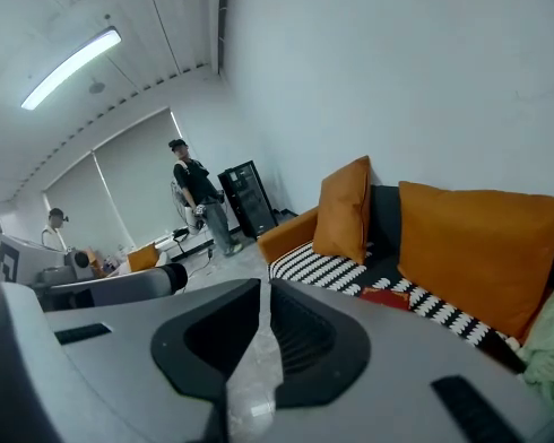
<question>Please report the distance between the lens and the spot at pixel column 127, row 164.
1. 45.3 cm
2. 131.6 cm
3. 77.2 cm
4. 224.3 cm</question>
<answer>4</answer>
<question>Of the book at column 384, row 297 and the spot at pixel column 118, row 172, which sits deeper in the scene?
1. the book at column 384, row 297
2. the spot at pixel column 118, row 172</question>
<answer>2</answer>
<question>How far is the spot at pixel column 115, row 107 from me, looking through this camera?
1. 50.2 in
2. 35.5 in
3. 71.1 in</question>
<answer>3</answer>
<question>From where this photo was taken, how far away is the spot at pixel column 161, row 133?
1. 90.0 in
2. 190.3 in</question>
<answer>1</answer>
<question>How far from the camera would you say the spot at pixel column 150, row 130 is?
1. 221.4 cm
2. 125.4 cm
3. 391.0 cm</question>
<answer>1</answer>
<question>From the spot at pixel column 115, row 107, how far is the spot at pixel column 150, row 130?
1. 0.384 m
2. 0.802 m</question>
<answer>2</answer>
